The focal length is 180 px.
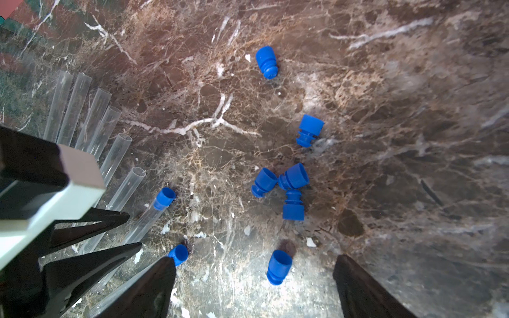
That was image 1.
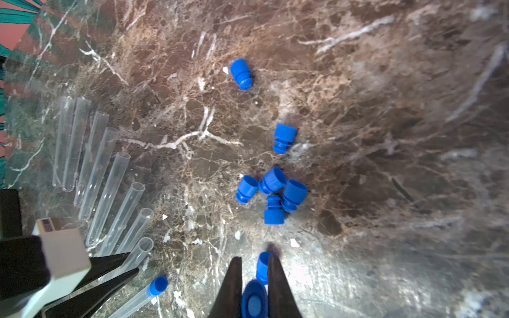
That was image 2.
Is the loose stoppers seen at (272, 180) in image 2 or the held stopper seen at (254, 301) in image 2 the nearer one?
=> The held stopper is closer.
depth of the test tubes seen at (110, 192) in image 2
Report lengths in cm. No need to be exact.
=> Its depth is about 25 centimeters.
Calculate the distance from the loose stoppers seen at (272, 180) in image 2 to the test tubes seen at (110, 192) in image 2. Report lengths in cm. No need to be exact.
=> They're about 25 centimeters apart.
